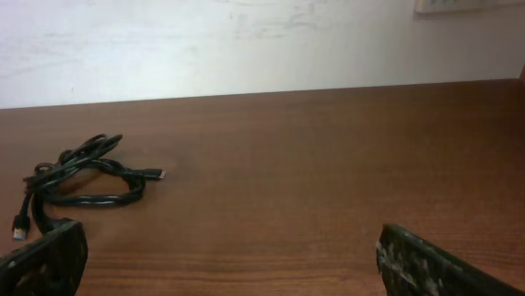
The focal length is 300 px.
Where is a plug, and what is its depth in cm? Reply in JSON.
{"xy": [21, 221], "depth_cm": 33.4}
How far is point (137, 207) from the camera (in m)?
0.36
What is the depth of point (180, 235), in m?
0.32
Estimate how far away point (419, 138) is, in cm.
44.3
